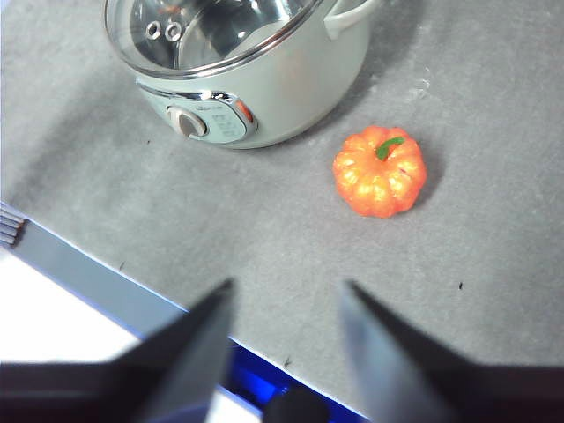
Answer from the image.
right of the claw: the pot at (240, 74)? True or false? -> False.
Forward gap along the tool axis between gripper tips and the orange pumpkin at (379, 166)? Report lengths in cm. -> 21.4 centimeters.
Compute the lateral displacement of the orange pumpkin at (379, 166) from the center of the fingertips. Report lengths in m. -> Right: 0.078 meters.
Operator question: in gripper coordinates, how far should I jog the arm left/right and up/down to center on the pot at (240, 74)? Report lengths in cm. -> Left: 3.9 centimeters, then up: 5.8 centimeters.
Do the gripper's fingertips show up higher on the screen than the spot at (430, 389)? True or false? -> True.
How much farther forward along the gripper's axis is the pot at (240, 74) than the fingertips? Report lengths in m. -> 0.224 meters.
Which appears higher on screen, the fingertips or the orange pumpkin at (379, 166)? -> The orange pumpkin at (379, 166).
